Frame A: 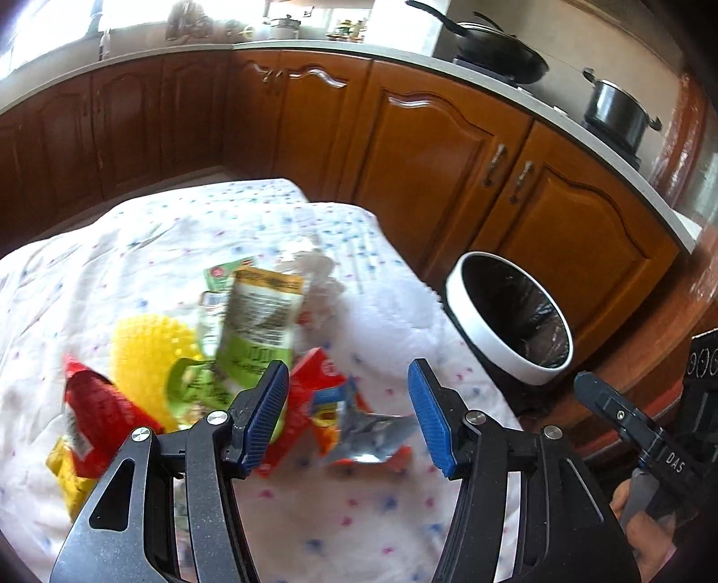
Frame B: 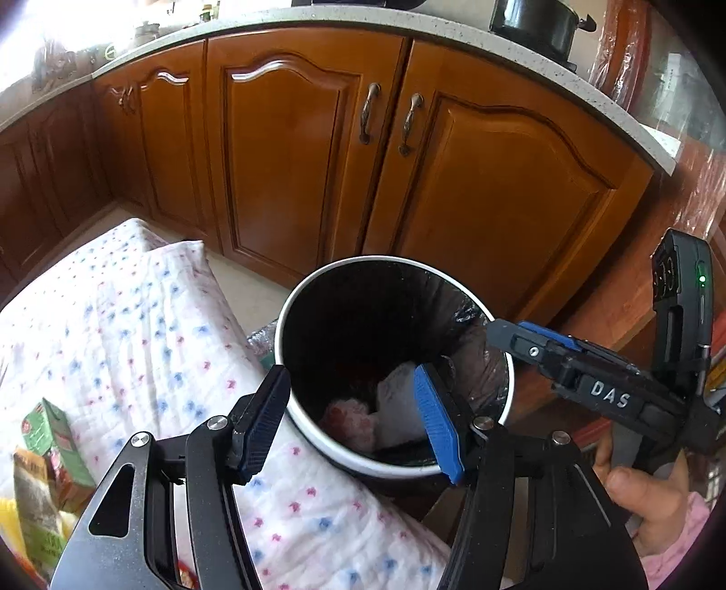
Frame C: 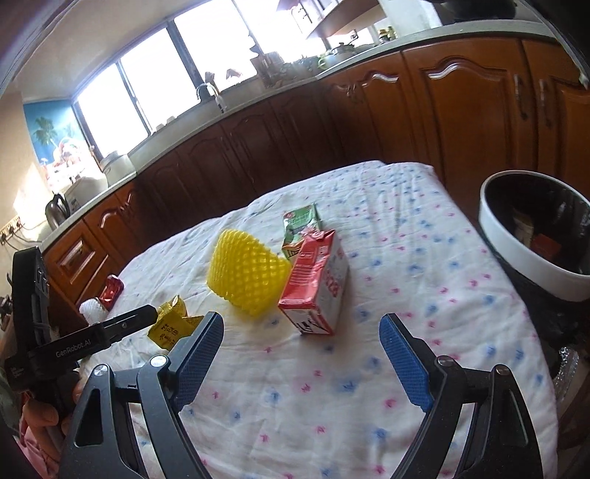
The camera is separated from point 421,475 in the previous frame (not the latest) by 14.2 cm.
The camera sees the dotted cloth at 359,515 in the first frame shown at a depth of 14.0 cm.
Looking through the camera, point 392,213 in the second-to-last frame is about 51.1 cm away.
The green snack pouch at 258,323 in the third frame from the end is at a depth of 16.5 cm.
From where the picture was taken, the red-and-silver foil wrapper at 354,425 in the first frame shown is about 14.8 cm away.
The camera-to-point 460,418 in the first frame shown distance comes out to 7.6 cm.
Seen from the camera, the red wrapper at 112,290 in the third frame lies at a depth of 43.6 cm.
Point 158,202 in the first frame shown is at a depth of 40.5 cm.
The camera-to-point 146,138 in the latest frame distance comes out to 159.5 cm.
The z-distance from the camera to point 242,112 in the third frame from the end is 102.3 cm.
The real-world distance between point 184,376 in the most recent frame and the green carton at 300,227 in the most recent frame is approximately 22.9 cm.
